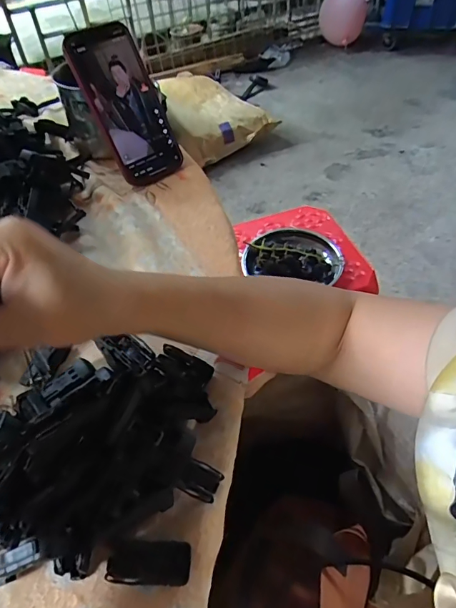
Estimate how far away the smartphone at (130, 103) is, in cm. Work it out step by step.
Edge pixels: (89, 27), (161, 180)
Physical size across the line of sight ≈ 18.4 cm
Size in the image = √((161 - 89)² + (180 - 27)²) = 169 px
Focal length ≈ 430 px
Depth = focal length · physical size / size in the image = 430 · 18.4 / 169 = 46.8 cm
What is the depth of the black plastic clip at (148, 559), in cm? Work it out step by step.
Edge pixels: (107, 560), (190, 565)
Physical size across the line of sight ≈ 4.8 cm
Size in the image = √((190 - 107)² + (565 - 560)²) = 83 px
Depth = focal length · physical size / size in the image = 430 · 4.8 / 83 = 24.9 cm
